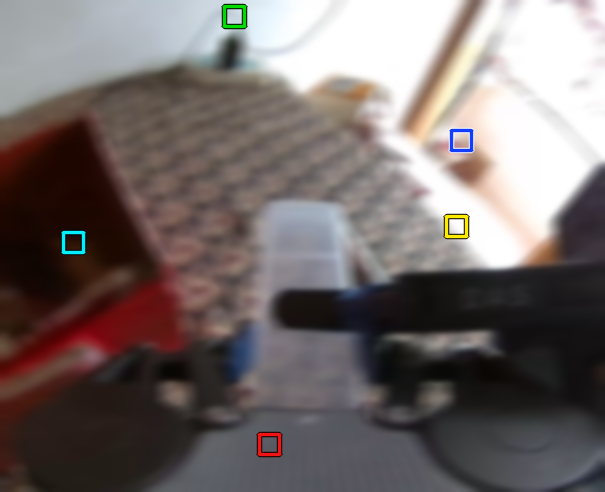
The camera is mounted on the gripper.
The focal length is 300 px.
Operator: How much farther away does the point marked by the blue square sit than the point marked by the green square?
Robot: 1614 mm
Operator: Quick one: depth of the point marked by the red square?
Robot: 50 mm
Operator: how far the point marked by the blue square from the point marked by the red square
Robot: 2626 mm
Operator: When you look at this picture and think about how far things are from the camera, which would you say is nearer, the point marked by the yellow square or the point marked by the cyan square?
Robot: The point marked by the cyan square
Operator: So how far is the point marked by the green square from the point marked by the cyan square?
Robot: 588 mm
